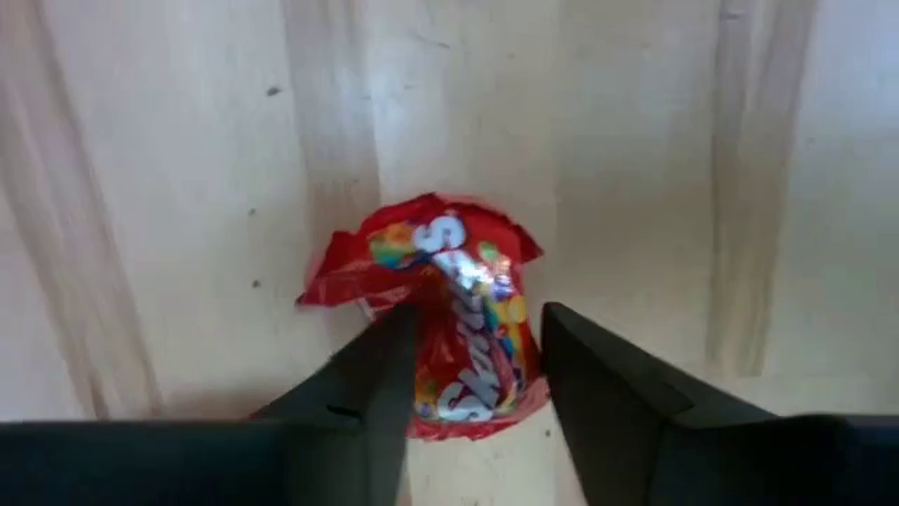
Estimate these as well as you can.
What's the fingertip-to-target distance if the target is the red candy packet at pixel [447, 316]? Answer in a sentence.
From the fingertips, the distance to the red candy packet at pixel [447, 316] comes to 0.6 inches.
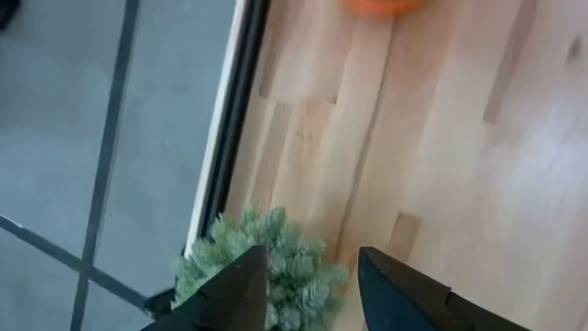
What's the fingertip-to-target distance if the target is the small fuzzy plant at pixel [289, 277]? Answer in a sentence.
From the fingertips, the distance to the small fuzzy plant at pixel [289, 277] comes to 6.9 inches.
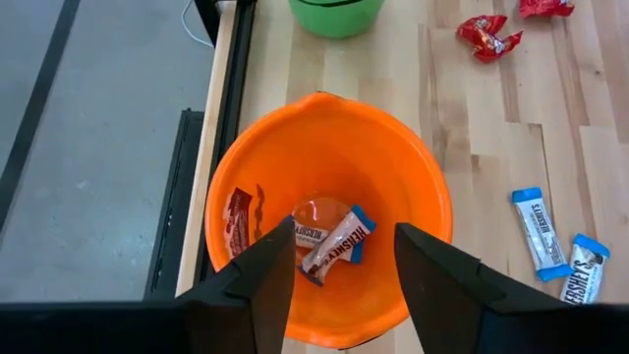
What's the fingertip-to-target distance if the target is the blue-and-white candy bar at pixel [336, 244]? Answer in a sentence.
From the fingertips, the distance to the blue-and-white candy bar at pixel [336, 244] comes to 7.7 inches.
